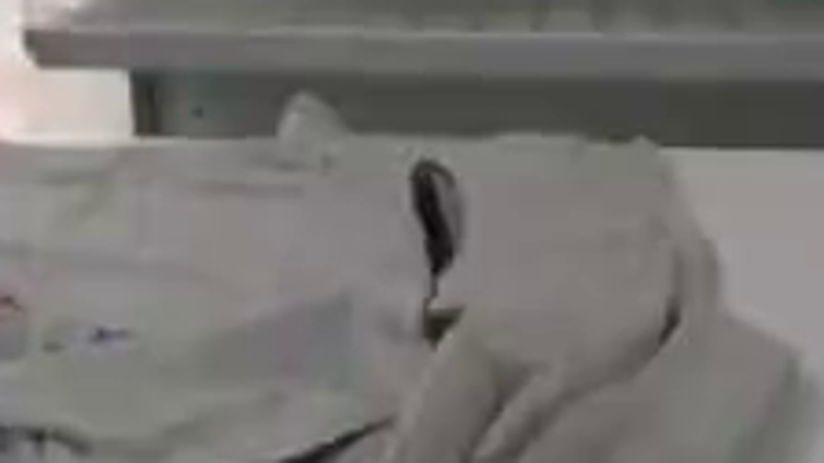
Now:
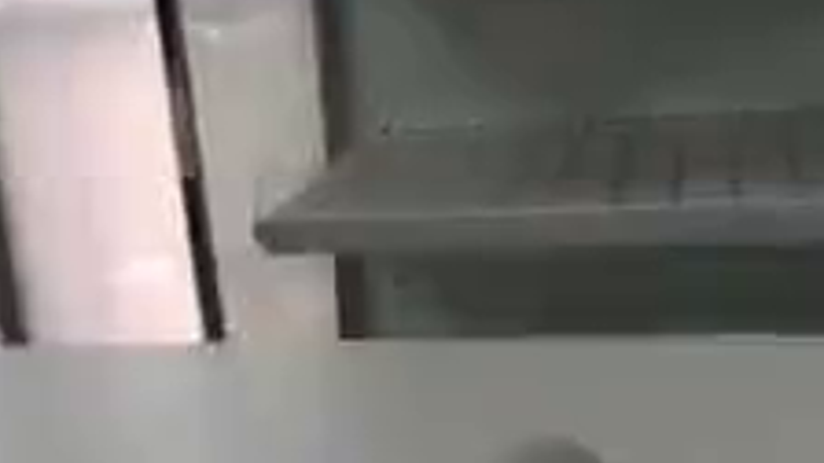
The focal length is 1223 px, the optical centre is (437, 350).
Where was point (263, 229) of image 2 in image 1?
[38, 39]
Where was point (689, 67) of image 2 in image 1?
out of view
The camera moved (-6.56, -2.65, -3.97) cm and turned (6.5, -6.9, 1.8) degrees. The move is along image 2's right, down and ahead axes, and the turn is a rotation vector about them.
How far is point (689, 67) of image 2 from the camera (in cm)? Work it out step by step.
Match in image 1: out of view, so can't triangulate
Depth ≈ 146.3 cm
